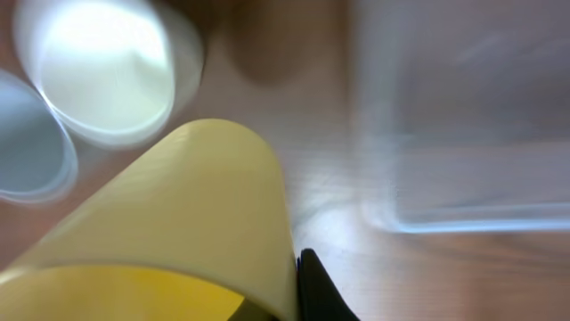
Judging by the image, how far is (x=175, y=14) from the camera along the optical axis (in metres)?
0.216

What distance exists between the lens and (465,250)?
282mm

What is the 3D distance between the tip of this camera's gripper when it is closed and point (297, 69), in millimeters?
170

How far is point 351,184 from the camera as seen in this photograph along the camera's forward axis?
26.1cm

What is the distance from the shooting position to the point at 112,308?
9.8 centimetres

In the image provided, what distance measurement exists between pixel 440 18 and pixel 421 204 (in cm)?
15.6

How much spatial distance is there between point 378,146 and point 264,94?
0.106 meters

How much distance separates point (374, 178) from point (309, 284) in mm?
204

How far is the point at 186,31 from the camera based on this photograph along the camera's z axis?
8.65 inches

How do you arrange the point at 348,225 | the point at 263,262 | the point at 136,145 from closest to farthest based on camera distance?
the point at 263,262
the point at 136,145
the point at 348,225

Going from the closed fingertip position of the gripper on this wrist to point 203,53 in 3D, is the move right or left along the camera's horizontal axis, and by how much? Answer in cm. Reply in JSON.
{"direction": "left", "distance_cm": 6.4}

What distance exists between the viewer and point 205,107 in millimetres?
241

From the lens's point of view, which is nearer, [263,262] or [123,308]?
[263,262]

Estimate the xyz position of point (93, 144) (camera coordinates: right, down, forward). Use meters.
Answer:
(-0.173, -0.015, 0.255)

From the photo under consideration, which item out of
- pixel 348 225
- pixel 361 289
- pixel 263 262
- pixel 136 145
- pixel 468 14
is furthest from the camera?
pixel 361 289

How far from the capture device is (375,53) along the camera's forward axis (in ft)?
0.724

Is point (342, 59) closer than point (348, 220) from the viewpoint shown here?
Yes

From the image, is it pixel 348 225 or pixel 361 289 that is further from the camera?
pixel 361 289

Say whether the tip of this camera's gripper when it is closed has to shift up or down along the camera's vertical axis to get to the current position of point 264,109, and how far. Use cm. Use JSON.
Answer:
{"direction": "up", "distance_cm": 7.7}

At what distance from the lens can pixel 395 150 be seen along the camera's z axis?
0.248 meters

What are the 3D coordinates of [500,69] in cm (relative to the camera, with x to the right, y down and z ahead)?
(16.5, -7.1, 22.1)

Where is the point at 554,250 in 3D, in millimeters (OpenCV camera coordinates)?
(260, 86, 279)

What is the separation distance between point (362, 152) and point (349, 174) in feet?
0.077

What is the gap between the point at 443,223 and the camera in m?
0.272

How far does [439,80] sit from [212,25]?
18.1cm

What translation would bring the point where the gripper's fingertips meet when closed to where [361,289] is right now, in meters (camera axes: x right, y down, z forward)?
(0.079, 0.101, 0.209)

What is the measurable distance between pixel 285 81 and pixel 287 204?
111 millimetres
